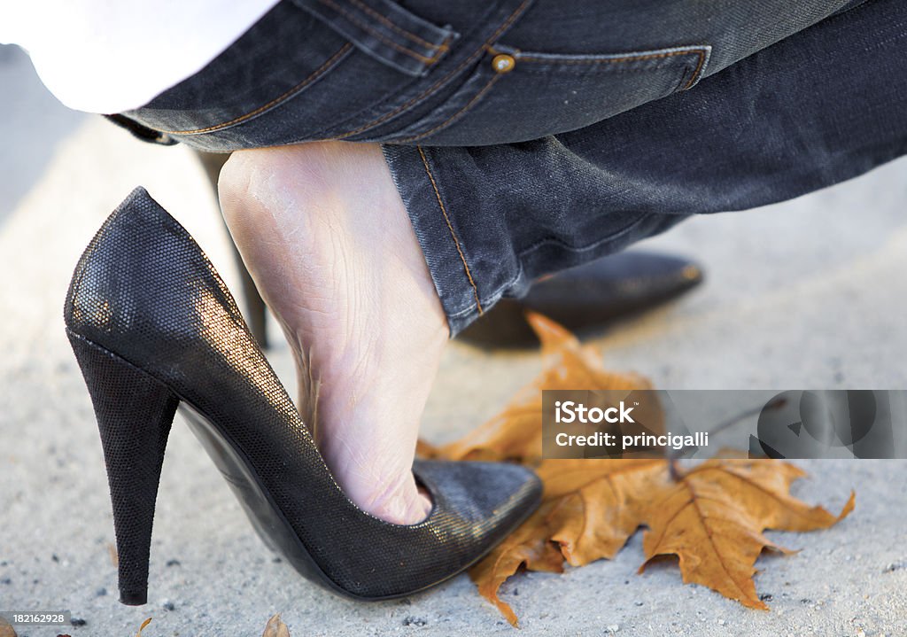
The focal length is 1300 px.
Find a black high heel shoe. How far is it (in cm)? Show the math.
Location: (246, 423)
Edges: (72, 290), (449, 576)
Apparent size = √((449 - 72)² + (576 - 290)²) = 473 px
True size ≈ 20.4 cm
Depth = focal length · true size / apparent size = 1300 · 20.4 / 473 = 56.1 cm
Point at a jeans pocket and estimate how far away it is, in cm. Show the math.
Location: (553, 92)
Edges: (394, 136), (708, 60)
Apparent size = √((708 - 394)² + (136 - 60)²) = 323 px
True size ≈ 13.1 cm
Depth = focal length · true size / apparent size = 1300 · 13.1 / 323 = 52.7 cm
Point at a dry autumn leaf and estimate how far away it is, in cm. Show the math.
Location: (631, 493)
Edges: (423, 446), (830, 525)
Apparent size = √((830 - 423)² + (525 - 446)²) = 415 px
True size ≈ 21.4 cm
Depth = focal length · true size / apparent size = 1300 · 21.4 / 415 = 67.0 cm
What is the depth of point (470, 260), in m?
0.588
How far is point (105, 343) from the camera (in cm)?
52.9
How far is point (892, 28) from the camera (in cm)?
60.6
